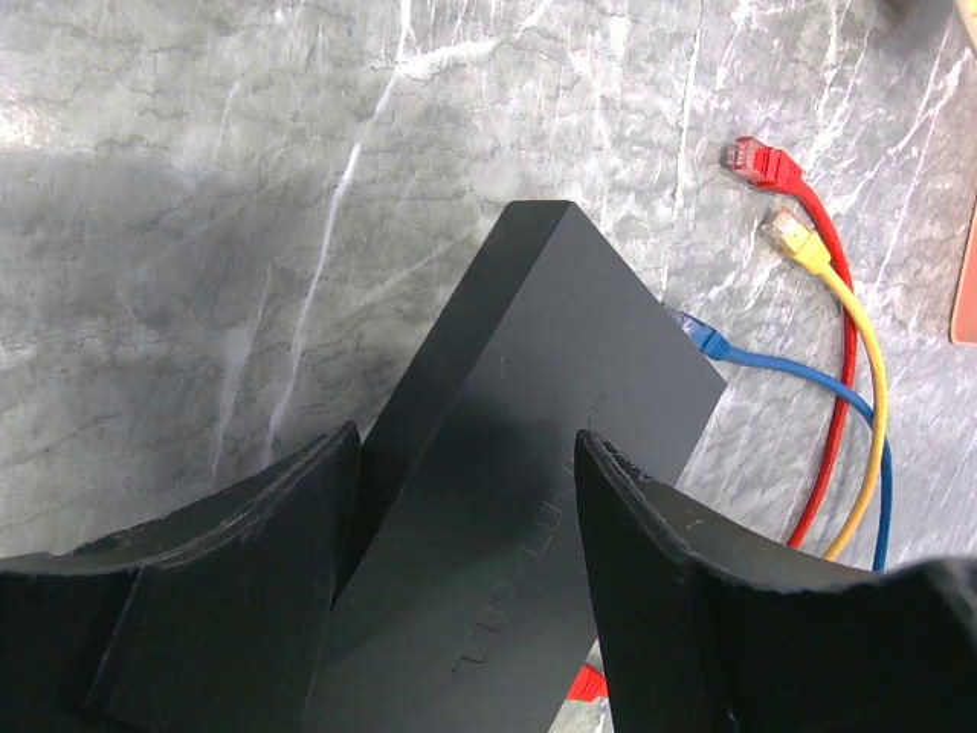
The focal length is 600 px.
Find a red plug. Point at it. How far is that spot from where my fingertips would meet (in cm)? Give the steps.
Where the fingertips would meet: at (462, 441), depth ≈ 14.9 cm
Red plug: at (754, 161), depth ≈ 22.0 cm
Forward = object depth - fingertip depth = 22.0 - 14.9 = 7.1 cm
Right of the fingertips ≈ 10.6 cm
Down from the fingertips ≈ -9.5 cm
Total distance = √(forward² + right² + down²) = √(7.1² + 10.6² + (-9.5)²) = 15.9 cm
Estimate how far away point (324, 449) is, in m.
0.126
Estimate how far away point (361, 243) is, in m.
0.145
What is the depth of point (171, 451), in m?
0.129
